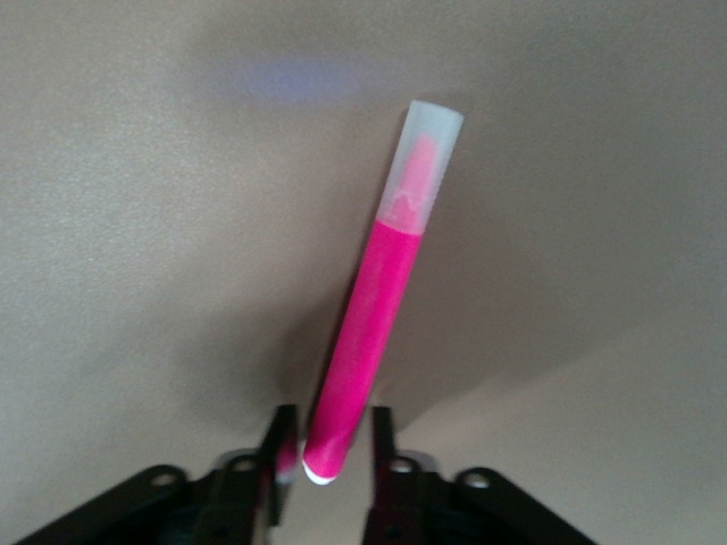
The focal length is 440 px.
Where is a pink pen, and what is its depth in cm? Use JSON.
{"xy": [433, 125], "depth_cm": 12.4}
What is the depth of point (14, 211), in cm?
12.4
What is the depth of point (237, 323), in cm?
14.2
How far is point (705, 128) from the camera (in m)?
0.14
